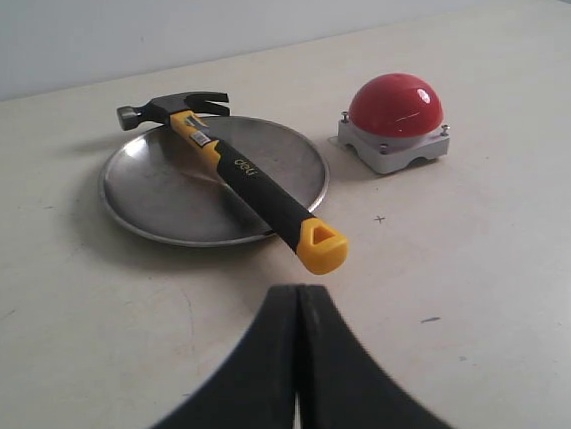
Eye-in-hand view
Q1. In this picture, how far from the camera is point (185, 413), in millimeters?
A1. 69

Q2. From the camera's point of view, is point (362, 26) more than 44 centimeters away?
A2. yes

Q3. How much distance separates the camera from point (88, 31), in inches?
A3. 23.2

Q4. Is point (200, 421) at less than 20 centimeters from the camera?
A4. yes

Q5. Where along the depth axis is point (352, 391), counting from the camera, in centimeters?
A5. 7.5

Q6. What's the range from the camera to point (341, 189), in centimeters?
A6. 45.2

